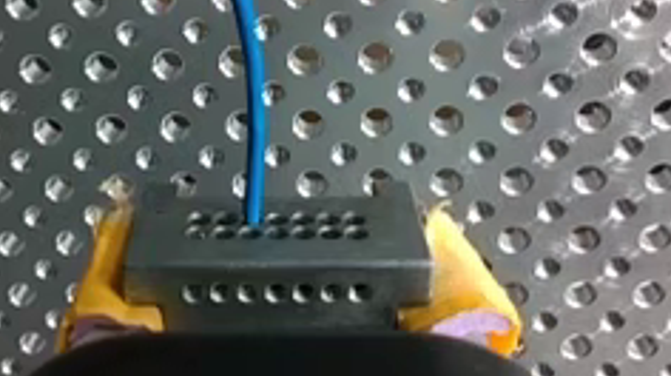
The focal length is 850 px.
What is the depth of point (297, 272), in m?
0.116
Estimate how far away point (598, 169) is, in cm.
24.9
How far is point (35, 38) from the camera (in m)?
0.251
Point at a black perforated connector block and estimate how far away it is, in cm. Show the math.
Position in the image: (319, 269)
Edge pixels: (126, 259), (427, 259)
Size in pixels = 427 − 126 = 301 px
Actual size ≈ 4.1 cm
Depth = focal length × actual size ÷ size in pixels = 850 × 4.1 ÷ 301 = 11.6 cm
